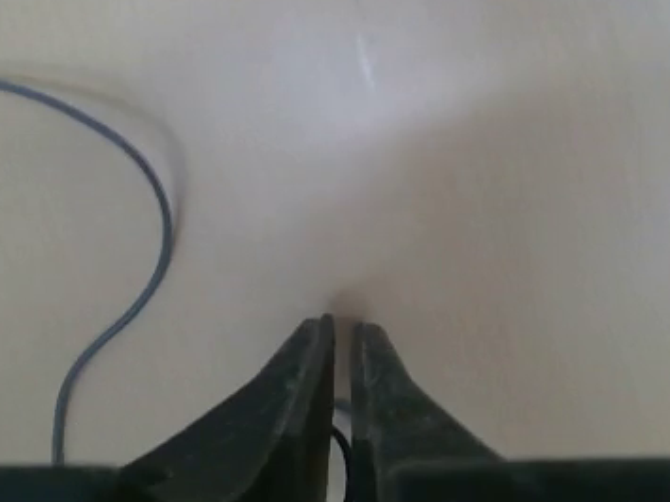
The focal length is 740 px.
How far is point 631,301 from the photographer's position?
14.3 centimetres

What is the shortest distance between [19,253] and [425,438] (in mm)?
115

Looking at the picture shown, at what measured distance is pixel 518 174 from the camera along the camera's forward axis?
5.53 inches

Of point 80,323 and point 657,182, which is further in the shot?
point 80,323

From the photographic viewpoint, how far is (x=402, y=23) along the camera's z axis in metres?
0.137

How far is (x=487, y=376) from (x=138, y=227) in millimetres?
80

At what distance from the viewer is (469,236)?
0.146 meters

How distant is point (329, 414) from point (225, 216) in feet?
0.158

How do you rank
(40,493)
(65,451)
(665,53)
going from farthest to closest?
(65,451) → (665,53) → (40,493)

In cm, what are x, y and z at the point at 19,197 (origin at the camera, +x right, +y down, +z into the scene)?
(-6.8, -1.2, 16.2)

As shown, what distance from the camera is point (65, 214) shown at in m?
0.161

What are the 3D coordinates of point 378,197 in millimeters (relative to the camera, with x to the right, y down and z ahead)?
(9, -11, 147)

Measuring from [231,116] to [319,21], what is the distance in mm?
26

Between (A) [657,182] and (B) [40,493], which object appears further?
(A) [657,182]

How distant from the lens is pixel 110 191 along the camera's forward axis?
15.8 cm

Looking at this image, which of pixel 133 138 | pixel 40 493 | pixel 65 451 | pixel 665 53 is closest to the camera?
pixel 40 493

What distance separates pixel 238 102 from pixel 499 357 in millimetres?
74

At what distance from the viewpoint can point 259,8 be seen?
0.464 feet

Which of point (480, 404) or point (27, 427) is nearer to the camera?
point (480, 404)

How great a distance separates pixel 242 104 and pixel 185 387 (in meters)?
0.065

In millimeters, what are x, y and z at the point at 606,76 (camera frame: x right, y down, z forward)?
(50, -32, 133)

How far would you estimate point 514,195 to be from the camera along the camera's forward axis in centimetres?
14.2

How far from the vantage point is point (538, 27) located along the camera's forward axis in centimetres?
13.3
